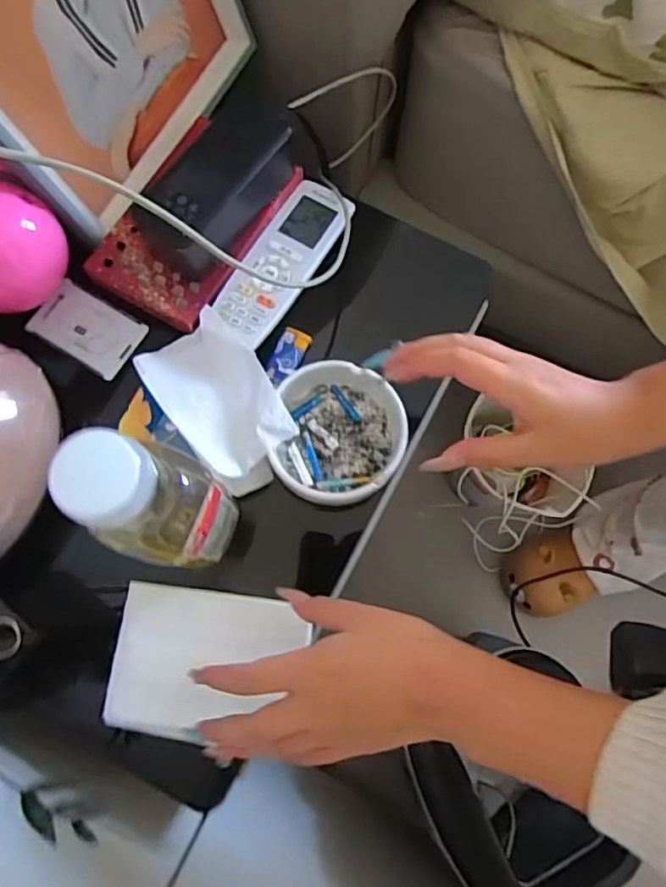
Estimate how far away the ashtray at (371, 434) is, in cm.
42.9
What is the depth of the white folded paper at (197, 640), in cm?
40.1
